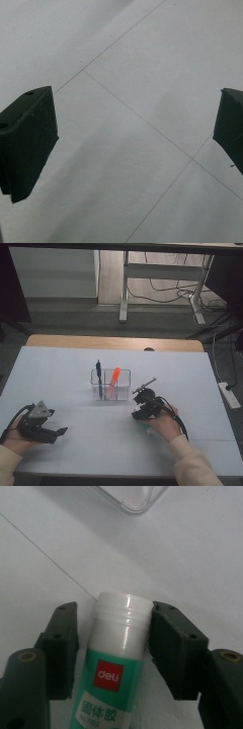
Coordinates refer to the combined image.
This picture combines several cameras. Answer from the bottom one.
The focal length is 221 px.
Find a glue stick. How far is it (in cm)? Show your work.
Location: (115, 657)
Edges: (85, 658), (139, 669)
Size in pixels = √((139 - 85)² + (669 - 658)²) = 55 px
True size ≈ 2.3 cm
Depth = focal length · true size / size in pixels = 221 · 2.3 / 55 = 9.2 cm
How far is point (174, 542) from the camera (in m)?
0.119
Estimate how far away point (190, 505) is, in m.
0.121
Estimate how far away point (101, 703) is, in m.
0.086
